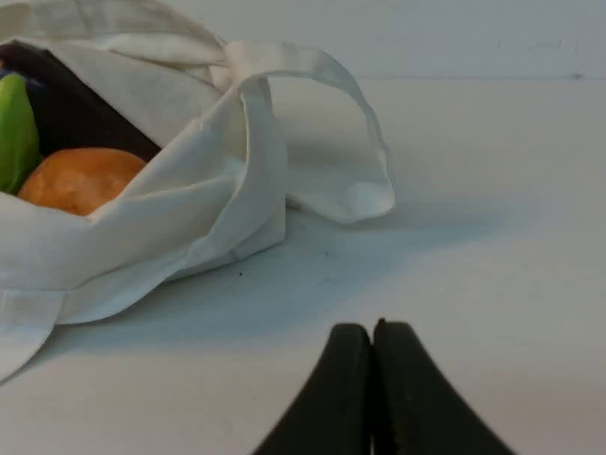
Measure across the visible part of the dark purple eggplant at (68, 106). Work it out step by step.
Real size ≈ 3.6 cm
Edge pixels: (39, 140), (86, 85)
Size in the image = √((86 − 39)² + (140 − 85)²) = 72 px
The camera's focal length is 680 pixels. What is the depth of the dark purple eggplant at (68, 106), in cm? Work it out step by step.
Depth = focal length × real size ÷ size in the image = 680 × 3.6 ÷ 72 = 34.0 cm
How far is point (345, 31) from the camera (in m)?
0.54
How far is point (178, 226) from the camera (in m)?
0.30
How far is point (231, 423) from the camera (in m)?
0.28
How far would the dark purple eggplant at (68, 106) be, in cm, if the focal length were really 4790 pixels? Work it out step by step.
Depth = focal length × real size ÷ size in the image = 4790 × 3.6 ÷ 72 = 239.5 cm
